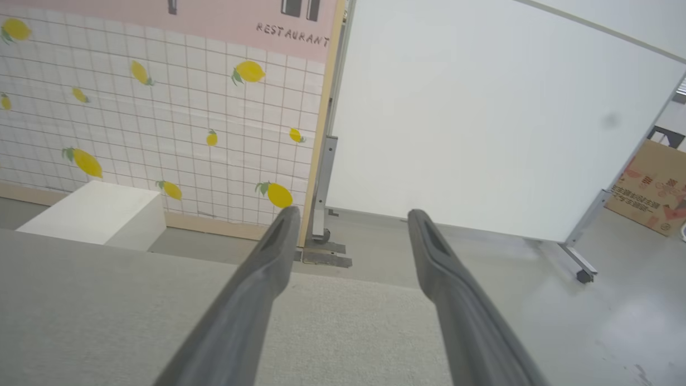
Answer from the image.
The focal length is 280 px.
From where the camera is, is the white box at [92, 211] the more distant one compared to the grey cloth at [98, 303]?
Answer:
yes
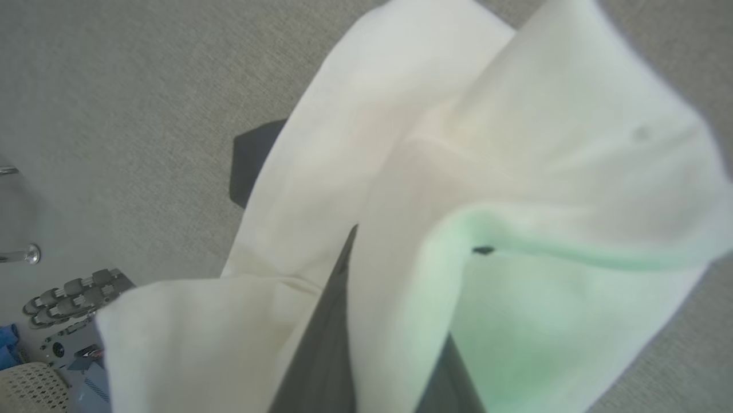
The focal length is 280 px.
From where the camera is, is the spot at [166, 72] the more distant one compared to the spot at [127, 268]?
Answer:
no
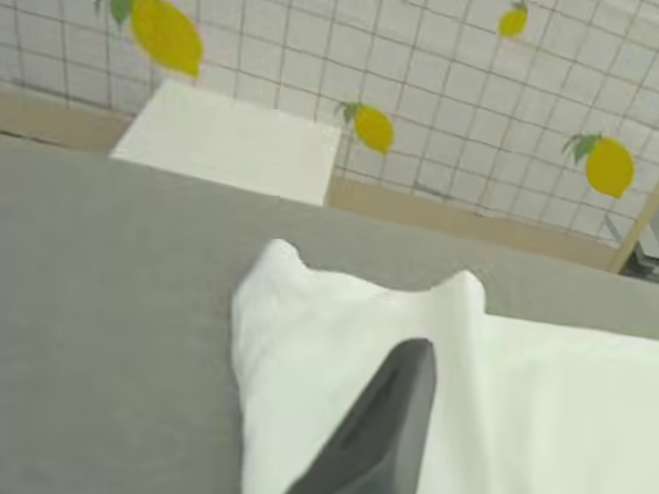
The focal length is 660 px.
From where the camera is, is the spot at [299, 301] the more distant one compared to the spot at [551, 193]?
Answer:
no
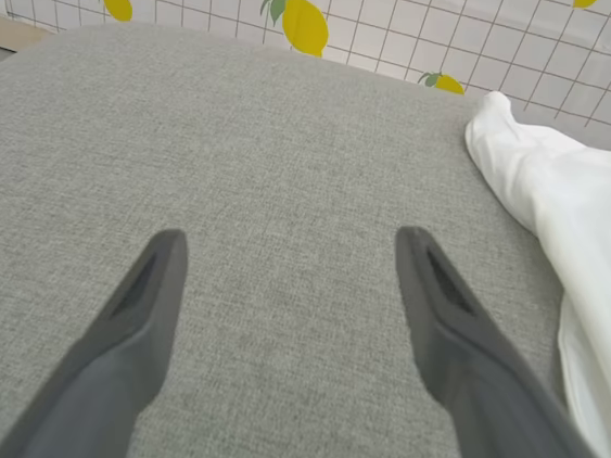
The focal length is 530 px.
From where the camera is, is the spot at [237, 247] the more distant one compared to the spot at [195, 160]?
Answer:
no
